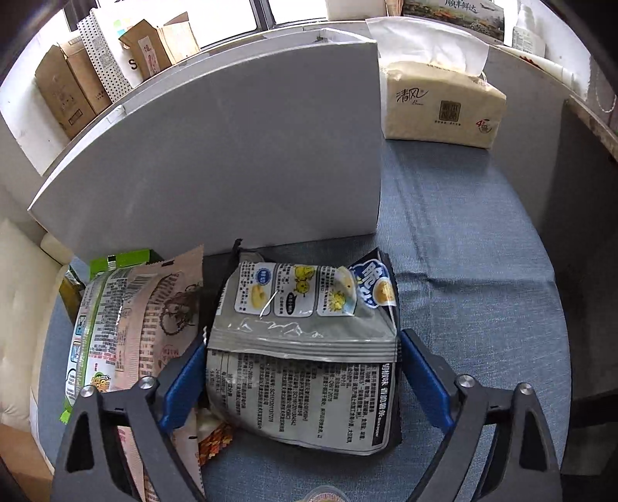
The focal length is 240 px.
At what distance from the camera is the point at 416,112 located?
0.567 feet

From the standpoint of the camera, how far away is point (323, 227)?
0.149 metres

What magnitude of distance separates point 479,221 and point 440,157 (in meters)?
0.083

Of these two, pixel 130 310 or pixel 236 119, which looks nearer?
pixel 236 119

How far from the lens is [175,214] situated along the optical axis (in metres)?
0.129

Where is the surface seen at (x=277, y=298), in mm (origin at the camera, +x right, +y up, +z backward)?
(-11, -13, -98)

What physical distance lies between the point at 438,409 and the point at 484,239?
13.2 cm

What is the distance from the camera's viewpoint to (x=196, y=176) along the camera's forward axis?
106mm

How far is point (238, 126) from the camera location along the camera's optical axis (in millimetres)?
86

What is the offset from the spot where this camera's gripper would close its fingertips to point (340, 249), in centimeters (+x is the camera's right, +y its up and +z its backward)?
(2.2, 4.8, -2.4)

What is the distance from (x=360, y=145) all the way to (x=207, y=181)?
0.078 metres

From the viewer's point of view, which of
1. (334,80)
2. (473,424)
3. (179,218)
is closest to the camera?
(473,424)

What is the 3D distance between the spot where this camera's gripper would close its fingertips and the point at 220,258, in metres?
0.086

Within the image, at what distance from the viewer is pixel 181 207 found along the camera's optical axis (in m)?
0.125

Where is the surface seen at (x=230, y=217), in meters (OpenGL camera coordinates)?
(-0.045, 0.030, -0.136)

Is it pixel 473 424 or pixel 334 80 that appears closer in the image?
pixel 473 424

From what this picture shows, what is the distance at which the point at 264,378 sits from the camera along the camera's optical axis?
88 millimetres

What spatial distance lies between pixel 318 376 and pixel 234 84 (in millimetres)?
118

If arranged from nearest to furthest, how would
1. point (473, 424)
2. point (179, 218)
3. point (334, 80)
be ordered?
1. point (473, 424)
2. point (334, 80)
3. point (179, 218)

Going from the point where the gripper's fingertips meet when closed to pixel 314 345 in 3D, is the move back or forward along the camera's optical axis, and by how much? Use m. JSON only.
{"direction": "back", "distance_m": 0.042}

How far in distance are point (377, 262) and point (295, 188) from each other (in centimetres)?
5.6

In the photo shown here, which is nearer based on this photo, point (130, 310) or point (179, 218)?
point (130, 310)

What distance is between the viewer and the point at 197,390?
0.280 ft

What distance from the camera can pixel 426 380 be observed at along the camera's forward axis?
0.244 feet

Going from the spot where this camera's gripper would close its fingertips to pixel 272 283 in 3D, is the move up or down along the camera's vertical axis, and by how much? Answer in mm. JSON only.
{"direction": "up", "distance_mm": 30}

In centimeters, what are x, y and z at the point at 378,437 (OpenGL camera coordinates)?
(2.8, -6.5, -7.1)

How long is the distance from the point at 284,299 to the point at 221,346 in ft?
0.114
